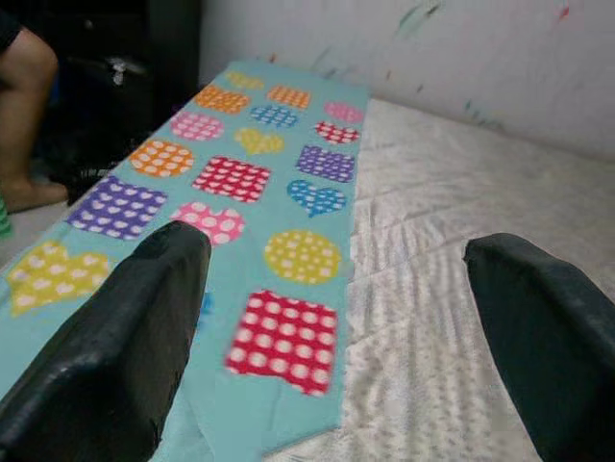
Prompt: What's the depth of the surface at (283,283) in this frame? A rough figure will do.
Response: Around 61 centimeters.

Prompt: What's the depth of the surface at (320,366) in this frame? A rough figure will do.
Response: Around 51 centimeters.

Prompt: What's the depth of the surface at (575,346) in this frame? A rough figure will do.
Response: Around 6 centimeters.

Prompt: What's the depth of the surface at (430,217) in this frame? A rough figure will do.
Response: Around 85 centimeters.

